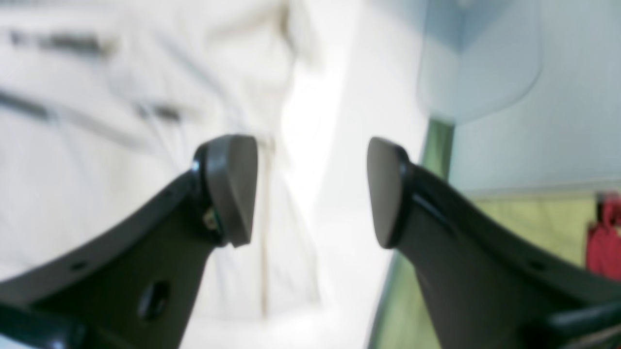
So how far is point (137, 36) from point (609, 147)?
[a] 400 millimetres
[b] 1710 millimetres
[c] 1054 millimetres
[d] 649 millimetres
[a] 400 millimetres
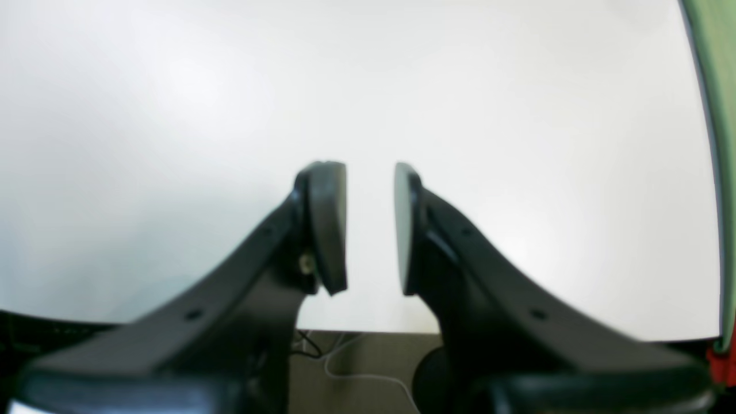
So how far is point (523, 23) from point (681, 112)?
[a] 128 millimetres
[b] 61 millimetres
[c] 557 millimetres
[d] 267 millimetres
[a] 128 millimetres
